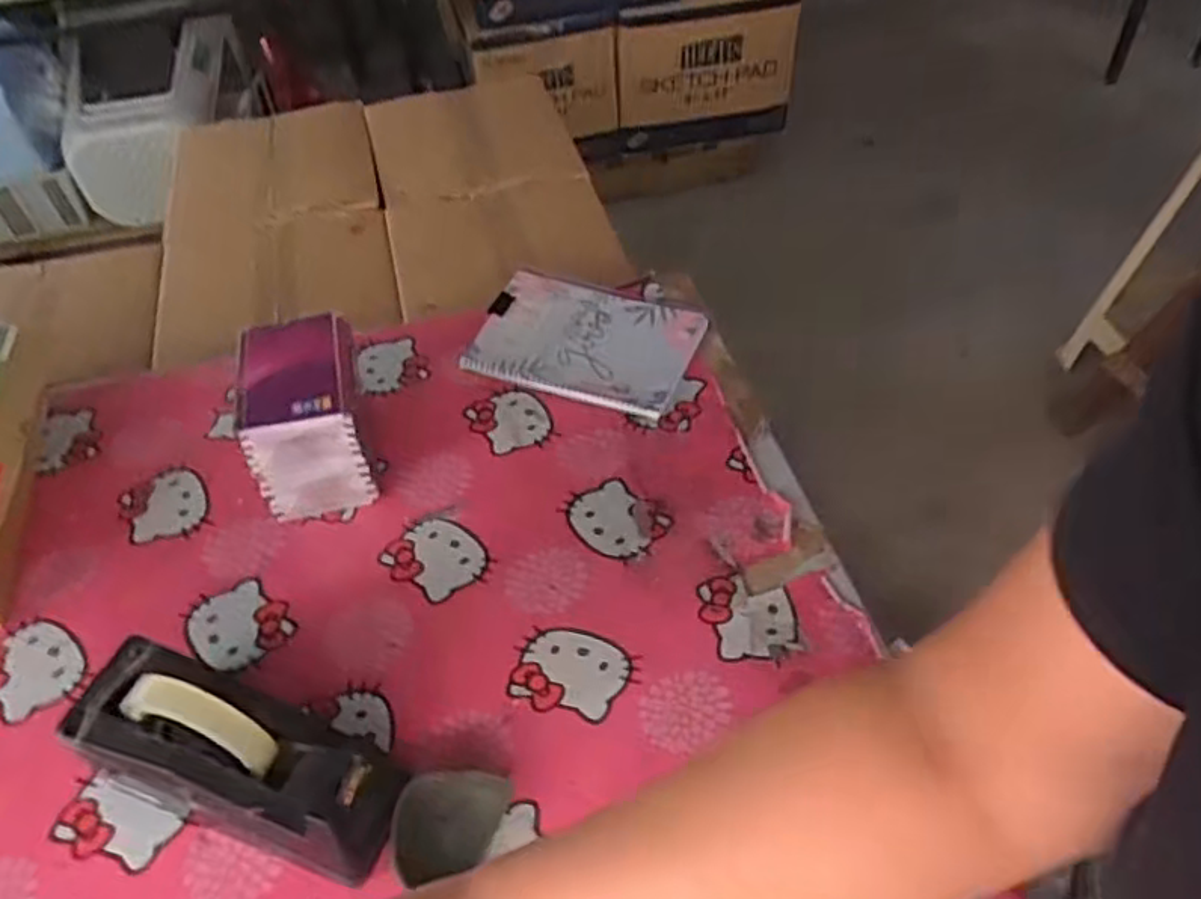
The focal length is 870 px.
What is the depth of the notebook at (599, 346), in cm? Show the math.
Edge pixels: (485, 316), (687, 369)
Actual size ≈ 21.8 cm
Size in pixels = √((687 − 485)² + (369 − 316)²) = 209 px
Distance = focal length × actual size / size in pixels = 870 × 21.8 / 209 = 90.7 cm
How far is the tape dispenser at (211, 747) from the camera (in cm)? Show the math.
Edge pixels: (84, 689), (389, 831)
Actual size ≈ 21.9 cm
Size in pixels = √((389 − 84)² + (831 − 689)²) = 336 px
Distance = focal length × actual size / size in pixels = 870 × 21.9 / 336 = 56.7 cm
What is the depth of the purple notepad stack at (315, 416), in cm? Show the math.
Edge pixels: (282, 323), (315, 519)
Actual size ≈ 17.5 cm
Size in pixels = √((315 − 282)² + (519 − 323)²) = 199 px
Distance = focal length × actual size / size in pixels = 870 × 17.5 / 199 = 76.5 cm
